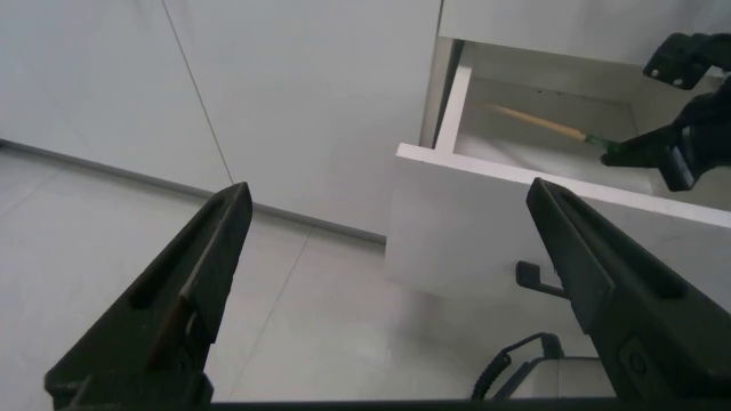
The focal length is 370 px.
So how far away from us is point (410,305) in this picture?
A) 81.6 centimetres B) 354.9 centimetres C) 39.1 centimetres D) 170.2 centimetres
A) 81.6 centimetres
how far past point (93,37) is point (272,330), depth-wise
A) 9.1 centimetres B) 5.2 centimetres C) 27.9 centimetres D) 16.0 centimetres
D) 16.0 centimetres
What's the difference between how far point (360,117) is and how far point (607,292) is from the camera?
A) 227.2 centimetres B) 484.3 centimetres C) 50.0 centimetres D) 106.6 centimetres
C) 50.0 centimetres
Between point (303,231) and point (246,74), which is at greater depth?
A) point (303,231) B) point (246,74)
A) point (303,231)
